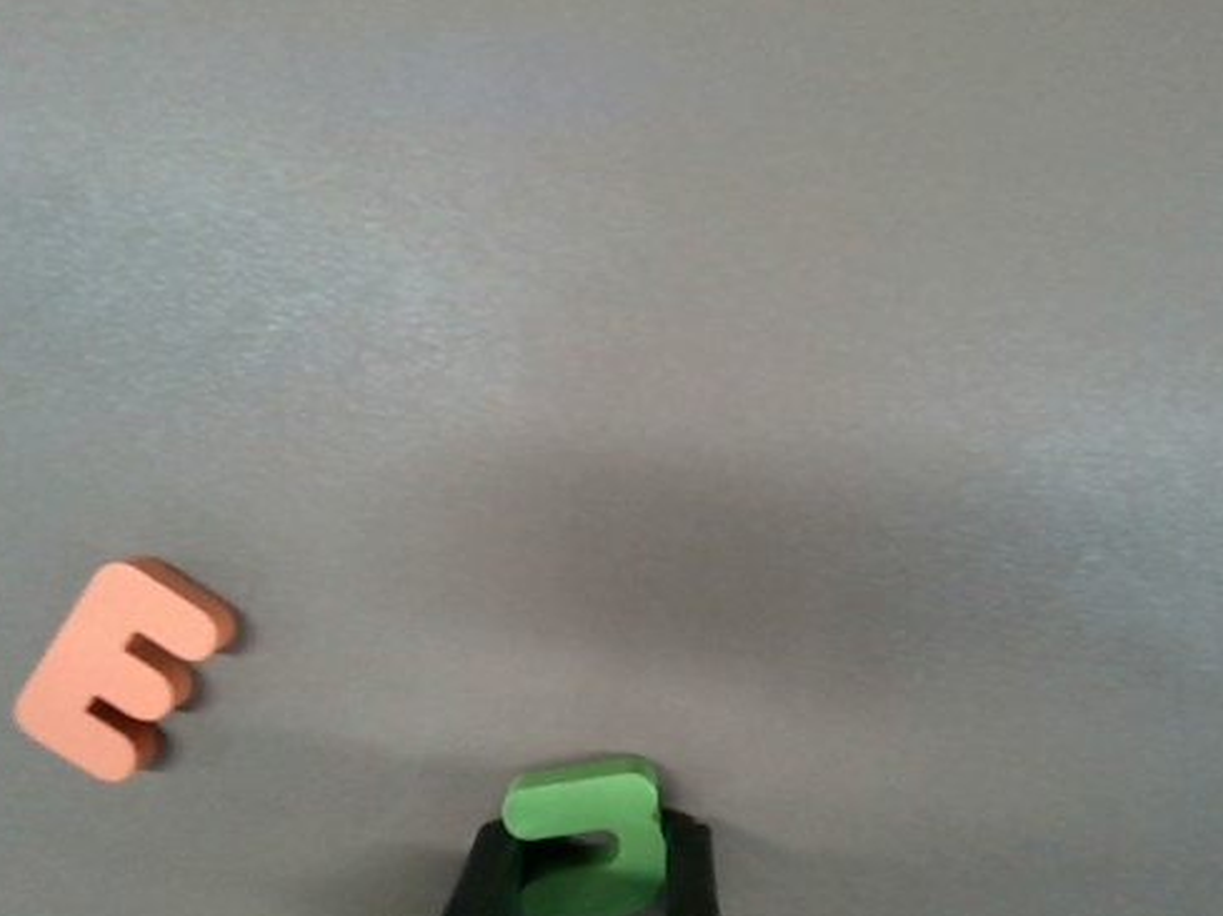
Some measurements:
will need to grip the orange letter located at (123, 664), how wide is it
~2 centimetres
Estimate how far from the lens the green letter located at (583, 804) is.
~15 centimetres
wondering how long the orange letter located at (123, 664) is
~3 centimetres
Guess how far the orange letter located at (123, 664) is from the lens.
~14 centimetres
